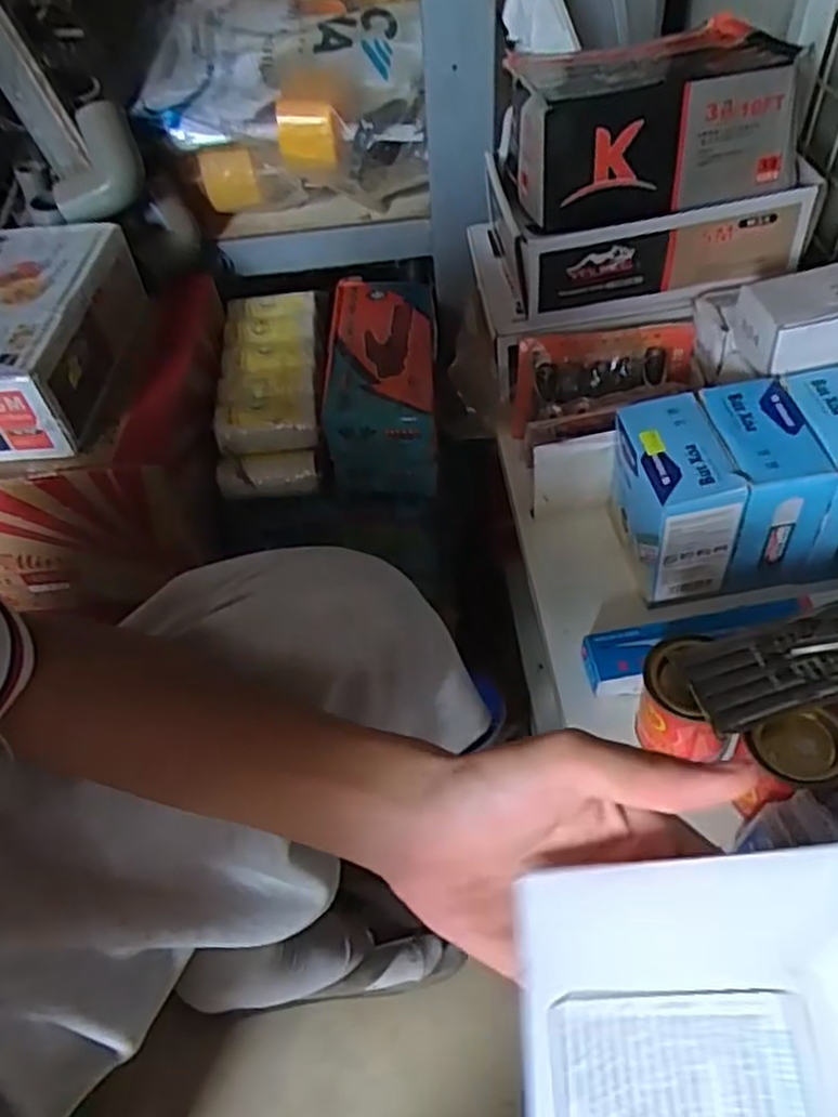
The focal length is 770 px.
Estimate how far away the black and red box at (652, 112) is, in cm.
59.9
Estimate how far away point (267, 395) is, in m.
0.723
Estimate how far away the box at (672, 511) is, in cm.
52.7
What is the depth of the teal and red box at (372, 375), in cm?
76.1
